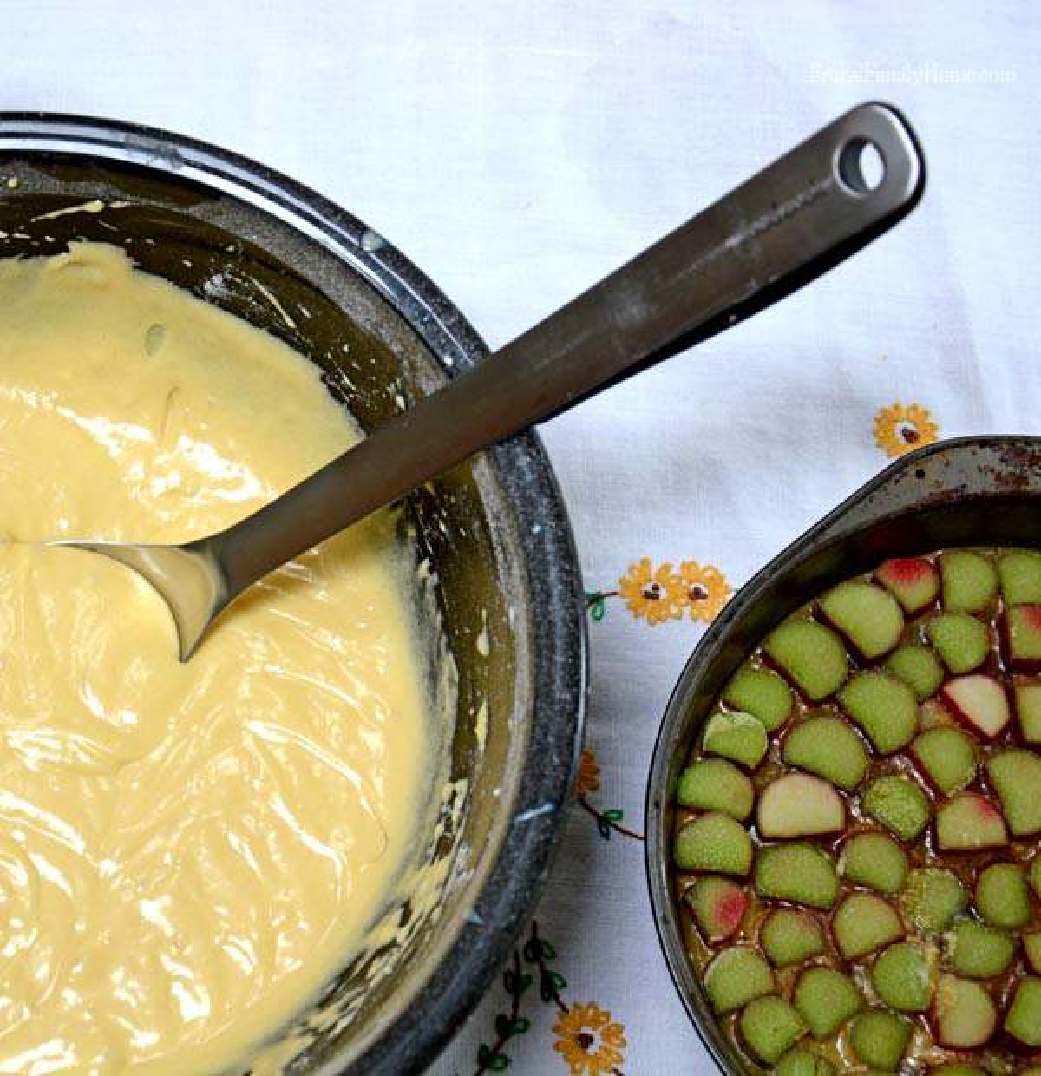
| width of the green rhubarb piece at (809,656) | 2.5 centimetres |
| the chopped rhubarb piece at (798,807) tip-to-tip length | 2.5 centimetres |
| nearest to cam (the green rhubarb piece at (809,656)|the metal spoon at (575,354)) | the metal spoon |
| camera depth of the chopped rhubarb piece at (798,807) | 59.1 centimetres |
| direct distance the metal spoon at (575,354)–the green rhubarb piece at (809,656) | 16.2 centimetres |
